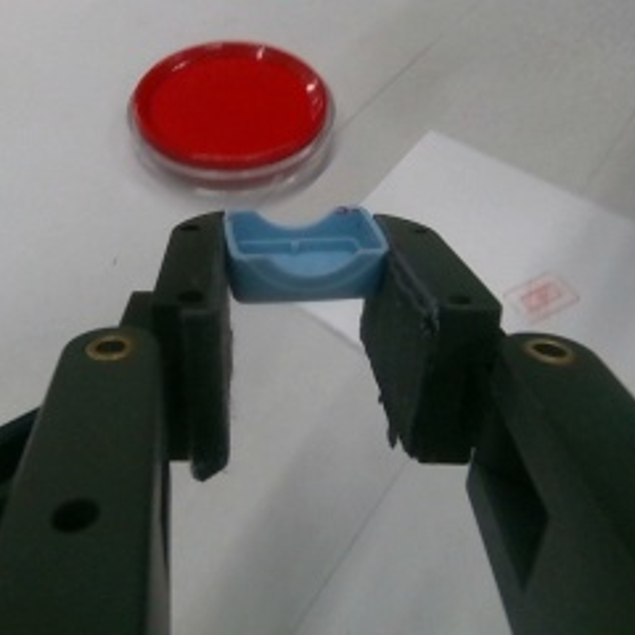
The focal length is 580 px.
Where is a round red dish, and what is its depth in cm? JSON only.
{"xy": [228, 101], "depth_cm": 22.5}
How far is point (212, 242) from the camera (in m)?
0.084
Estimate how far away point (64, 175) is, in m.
0.220
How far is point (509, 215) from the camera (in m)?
0.210
